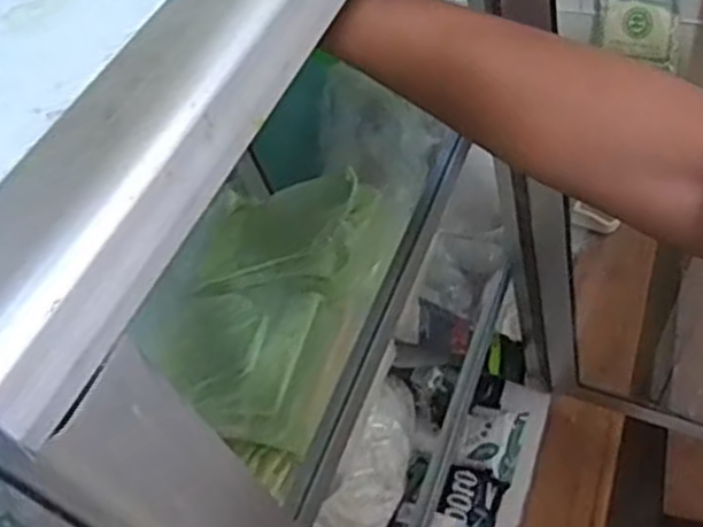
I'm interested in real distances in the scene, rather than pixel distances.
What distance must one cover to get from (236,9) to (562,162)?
20.6 centimetres

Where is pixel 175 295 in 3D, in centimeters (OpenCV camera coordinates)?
(-13.3, 2.1, 69.0)

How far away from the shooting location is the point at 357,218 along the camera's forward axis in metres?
0.650

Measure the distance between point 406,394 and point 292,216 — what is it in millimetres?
241

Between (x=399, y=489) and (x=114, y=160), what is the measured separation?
59.4 cm

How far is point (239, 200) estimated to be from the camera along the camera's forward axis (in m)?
0.742

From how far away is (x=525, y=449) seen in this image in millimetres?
795

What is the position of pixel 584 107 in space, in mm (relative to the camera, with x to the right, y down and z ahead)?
(113, -75, 366)

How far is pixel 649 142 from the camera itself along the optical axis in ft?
1.166

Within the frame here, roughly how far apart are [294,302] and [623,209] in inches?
11.82

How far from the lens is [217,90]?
0.723 ft

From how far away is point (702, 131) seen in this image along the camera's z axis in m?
0.343

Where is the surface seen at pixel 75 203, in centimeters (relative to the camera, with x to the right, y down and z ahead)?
(-6.1, -1.5, 20.0)

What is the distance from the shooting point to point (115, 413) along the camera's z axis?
0.215m

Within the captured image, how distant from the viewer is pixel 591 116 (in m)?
0.366

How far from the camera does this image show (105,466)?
219 millimetres

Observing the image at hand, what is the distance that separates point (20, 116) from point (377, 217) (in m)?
0.438
